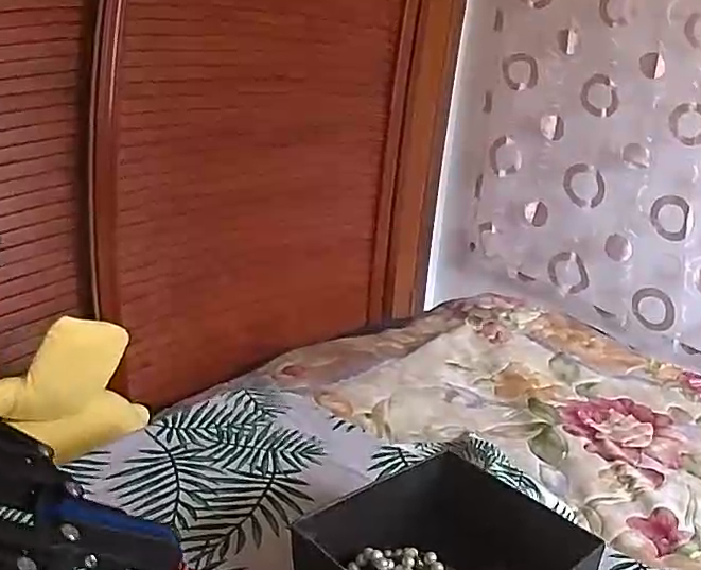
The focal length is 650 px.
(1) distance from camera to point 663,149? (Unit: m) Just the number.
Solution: 1.93
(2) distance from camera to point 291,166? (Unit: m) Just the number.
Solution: 1.28
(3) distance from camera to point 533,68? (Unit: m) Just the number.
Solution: 2.20
